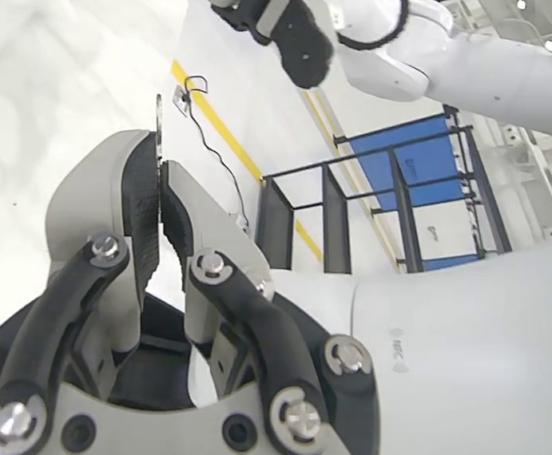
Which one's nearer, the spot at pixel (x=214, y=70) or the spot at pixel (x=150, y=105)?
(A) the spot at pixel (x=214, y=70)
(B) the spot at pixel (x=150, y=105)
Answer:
(B) the spot at pixel (x=150, y=105)
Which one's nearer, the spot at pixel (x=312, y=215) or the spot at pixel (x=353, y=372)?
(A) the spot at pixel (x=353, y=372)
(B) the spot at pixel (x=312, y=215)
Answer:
(A) the spot at pixel (x=353, y=372)
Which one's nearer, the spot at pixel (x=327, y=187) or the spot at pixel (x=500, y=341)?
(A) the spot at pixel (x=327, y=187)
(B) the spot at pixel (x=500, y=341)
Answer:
(B) the spot at pixel (x=500, y=341)
